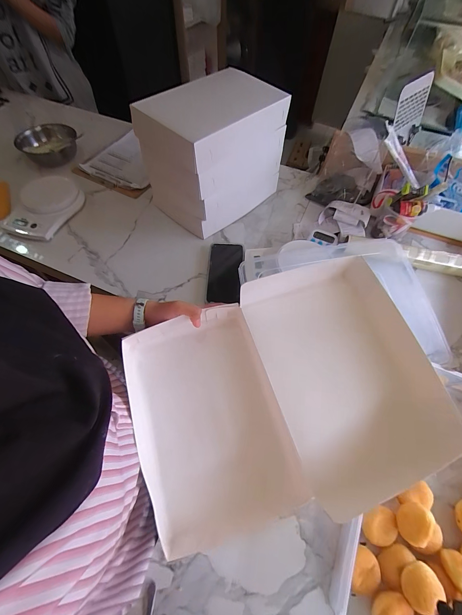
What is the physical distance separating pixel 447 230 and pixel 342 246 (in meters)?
0.277

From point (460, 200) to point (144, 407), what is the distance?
763 millimetres

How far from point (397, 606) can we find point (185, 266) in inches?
23.66

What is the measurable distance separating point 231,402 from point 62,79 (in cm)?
131.8

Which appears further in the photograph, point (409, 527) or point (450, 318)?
point (450, 318)

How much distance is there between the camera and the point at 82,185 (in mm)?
739

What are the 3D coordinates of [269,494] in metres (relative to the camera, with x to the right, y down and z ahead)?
(0.053, 0.256, 0.366)

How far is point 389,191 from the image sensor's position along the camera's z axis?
0.592 metres

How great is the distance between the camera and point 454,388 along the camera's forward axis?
44.1 centimetres

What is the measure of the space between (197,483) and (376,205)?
0.670 metres

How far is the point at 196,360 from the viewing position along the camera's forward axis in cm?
45.5

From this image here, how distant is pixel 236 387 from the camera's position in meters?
0.446

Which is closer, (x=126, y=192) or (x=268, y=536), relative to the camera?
(x=268, y=536)

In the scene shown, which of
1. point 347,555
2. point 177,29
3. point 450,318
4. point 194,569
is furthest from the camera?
point 177,29

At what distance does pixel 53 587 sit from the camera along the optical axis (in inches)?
6.33

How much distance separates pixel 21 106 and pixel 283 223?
1.037 m

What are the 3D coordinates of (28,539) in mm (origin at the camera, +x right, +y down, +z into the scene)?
(-111, 128, 147)

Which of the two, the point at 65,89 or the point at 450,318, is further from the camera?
the point at 65,89

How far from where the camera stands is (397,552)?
344 mm

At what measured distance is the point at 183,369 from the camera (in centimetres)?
45.1

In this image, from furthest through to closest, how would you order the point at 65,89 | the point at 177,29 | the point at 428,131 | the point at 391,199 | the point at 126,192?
the point at 177,29, the point at 65,89, the point at 428,131, the point at 126,192, the point at 391,199

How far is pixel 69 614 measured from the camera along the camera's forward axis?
174 mm

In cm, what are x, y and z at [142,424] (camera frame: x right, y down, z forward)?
(-13.6, 18.1, 41.2)
